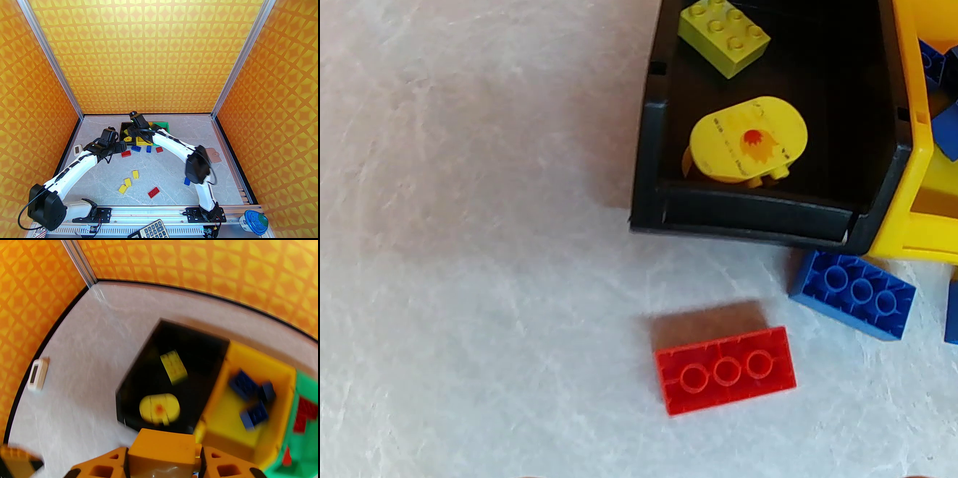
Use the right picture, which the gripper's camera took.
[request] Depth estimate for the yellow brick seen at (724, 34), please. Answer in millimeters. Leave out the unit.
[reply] 260
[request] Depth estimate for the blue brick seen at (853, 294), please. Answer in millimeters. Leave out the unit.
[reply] 255
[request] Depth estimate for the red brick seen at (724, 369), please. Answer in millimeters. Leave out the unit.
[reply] 229
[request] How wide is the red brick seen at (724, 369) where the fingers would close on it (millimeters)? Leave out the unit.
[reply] 32
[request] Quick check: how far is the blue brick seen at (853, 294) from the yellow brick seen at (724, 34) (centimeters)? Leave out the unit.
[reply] 16.4
